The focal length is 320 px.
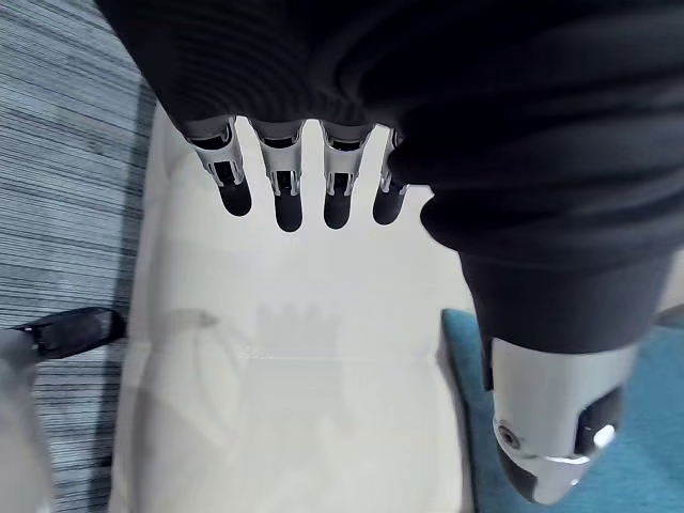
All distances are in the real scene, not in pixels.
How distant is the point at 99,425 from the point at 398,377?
528 millimetres

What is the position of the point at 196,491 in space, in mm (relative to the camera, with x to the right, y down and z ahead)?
(-110, 161, 232)

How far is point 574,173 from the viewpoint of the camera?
0.047 m

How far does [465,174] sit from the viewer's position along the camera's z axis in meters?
0.056

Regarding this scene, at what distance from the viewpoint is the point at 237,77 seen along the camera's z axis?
7.3 cm

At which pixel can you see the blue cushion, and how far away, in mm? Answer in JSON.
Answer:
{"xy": [652, 429], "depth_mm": 364}

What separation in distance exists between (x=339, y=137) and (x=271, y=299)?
7.67 inches

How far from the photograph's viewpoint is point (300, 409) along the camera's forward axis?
0.292 metres

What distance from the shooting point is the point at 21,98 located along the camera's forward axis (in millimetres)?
534

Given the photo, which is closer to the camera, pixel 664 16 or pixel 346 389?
pixel 664 16

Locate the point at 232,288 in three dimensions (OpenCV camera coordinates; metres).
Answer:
(-0.097, 0.018, 0.268)

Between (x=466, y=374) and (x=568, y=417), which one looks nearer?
(x=568, y=417)

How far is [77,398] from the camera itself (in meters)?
0.537

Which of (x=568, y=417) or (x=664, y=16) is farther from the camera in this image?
(x=568, y=417)

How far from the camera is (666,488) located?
338 millimetres

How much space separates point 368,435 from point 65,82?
0.762 meters

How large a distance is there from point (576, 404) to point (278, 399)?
0.843ft

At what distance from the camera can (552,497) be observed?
7.7 centimetres
